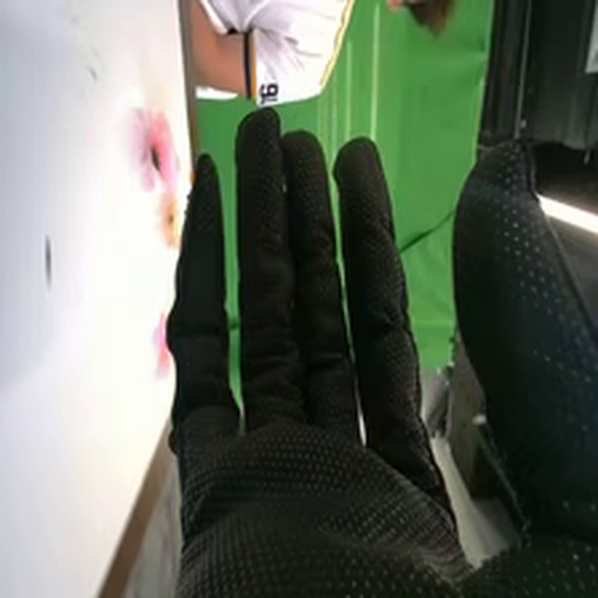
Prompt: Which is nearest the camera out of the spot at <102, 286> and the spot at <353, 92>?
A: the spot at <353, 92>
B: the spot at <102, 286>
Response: B

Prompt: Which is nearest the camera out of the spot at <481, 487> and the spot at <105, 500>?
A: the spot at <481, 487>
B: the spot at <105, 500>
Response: B

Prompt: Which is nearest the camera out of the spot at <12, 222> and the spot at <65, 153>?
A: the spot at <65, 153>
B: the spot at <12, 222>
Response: B

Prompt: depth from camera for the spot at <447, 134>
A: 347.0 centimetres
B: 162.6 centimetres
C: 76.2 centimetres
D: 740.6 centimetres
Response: B

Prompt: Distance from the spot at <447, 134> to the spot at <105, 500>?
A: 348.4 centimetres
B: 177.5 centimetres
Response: B

